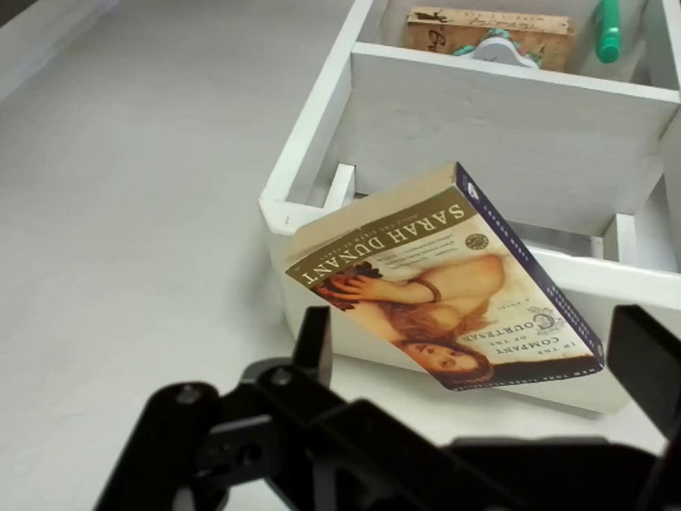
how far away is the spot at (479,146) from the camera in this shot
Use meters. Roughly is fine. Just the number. 0.53
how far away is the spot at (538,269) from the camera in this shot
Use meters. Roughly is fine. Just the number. 0.31
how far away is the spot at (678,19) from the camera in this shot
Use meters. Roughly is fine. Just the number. 0.51
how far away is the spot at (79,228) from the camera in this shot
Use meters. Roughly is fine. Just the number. 0.59
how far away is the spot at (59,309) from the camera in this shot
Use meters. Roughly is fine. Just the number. 0.53
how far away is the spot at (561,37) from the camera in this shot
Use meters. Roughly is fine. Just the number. 0.60
